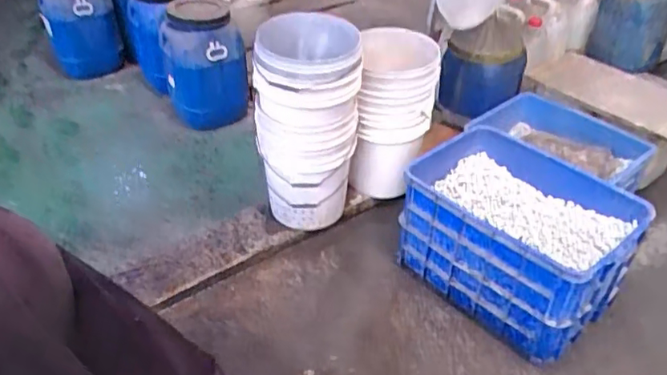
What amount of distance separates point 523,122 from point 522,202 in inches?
19.49

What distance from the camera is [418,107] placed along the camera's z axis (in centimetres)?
185.8

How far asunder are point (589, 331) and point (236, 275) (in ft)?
3.540

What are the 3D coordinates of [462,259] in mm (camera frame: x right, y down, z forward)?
(380, 211, 1691)

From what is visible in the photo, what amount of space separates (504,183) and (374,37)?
657 millimetres

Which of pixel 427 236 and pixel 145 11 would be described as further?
pixel 145 11

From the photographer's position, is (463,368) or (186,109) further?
(186,109)

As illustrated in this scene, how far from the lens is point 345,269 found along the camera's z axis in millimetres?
1952

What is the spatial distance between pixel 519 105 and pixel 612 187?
1.753 ft

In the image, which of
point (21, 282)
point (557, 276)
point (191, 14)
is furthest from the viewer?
point (191, 14)

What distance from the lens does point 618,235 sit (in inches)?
66.85

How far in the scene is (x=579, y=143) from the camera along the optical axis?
2.224 m

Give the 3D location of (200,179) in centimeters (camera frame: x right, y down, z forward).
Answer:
(-54.9, -3.4, 235.5)

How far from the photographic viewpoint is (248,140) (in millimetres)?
2530

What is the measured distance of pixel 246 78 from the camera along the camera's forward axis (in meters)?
2.493

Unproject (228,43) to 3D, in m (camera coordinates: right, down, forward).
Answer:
(-0.416, -0.566, 2.270)

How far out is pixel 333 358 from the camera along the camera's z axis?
163.7 centimetres

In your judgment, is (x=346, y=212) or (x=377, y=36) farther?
(x=346, y=212)

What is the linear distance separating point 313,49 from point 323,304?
79.1 centimetres

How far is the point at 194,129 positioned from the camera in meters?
2.594

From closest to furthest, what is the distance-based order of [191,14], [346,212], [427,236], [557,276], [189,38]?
[557,276] < [427,236] < [346,212] < [189,38] < [191,14]

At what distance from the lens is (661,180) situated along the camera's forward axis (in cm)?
235.0

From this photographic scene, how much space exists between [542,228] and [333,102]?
2.642 ft
